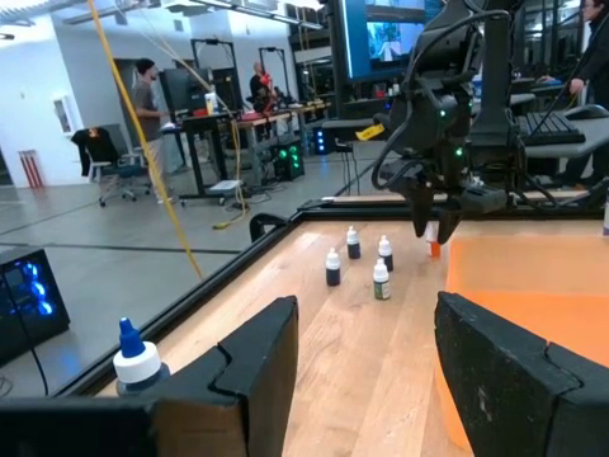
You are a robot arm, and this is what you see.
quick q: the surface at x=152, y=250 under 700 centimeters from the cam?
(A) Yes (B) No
A
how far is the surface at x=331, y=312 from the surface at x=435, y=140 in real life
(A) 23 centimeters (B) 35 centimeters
A
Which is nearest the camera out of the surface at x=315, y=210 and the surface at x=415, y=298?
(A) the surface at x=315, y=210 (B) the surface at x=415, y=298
B
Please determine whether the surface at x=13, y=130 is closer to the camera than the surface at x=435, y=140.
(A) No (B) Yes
A
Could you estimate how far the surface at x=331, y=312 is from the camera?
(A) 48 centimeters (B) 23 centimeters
A
